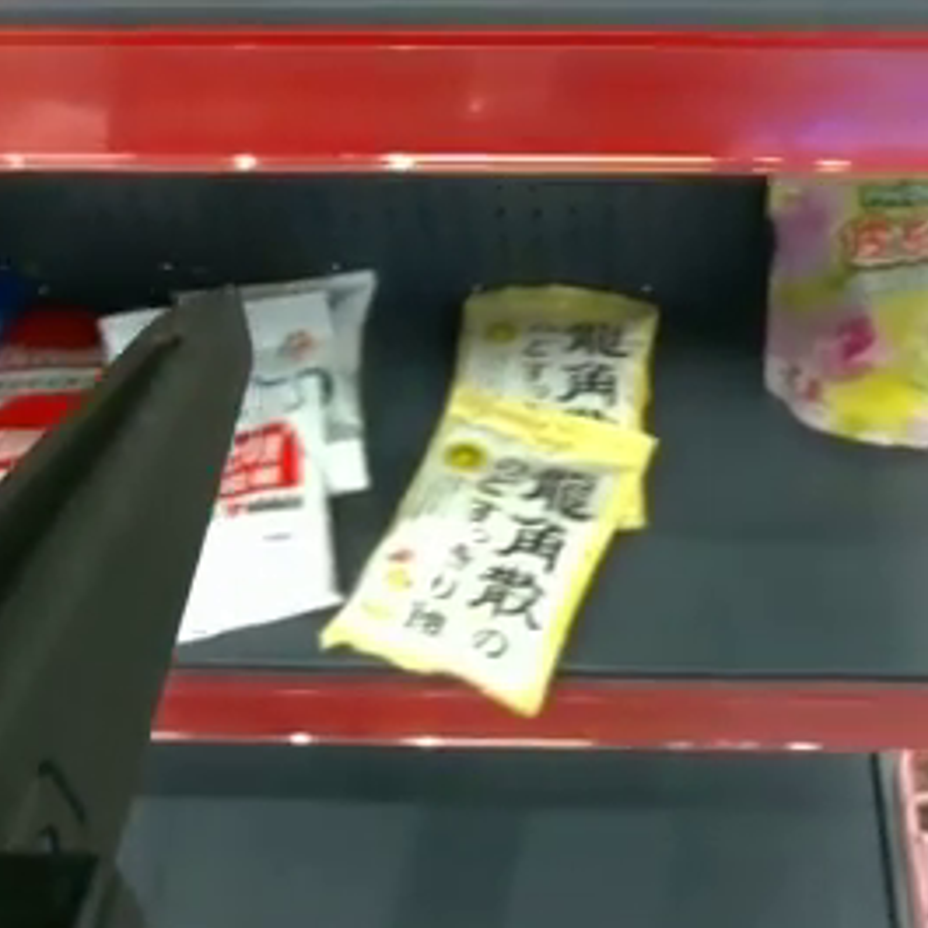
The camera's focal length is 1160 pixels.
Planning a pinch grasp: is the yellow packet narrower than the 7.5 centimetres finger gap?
no
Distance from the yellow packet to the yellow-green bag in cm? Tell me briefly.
Roughly 26 centimetres.
